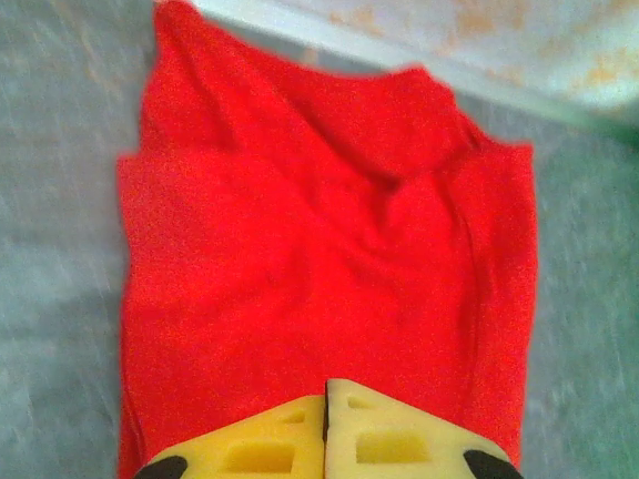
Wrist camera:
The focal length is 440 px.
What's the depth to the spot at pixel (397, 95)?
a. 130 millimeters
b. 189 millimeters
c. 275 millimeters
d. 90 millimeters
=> c
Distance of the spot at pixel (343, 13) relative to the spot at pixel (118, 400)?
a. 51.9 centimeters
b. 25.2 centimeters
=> b
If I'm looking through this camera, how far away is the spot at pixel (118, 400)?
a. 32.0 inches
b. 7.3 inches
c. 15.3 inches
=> b
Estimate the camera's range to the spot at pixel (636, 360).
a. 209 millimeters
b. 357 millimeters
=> b
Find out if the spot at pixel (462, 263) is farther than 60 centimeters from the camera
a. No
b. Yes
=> a
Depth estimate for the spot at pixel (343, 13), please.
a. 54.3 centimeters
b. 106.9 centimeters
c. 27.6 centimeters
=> c
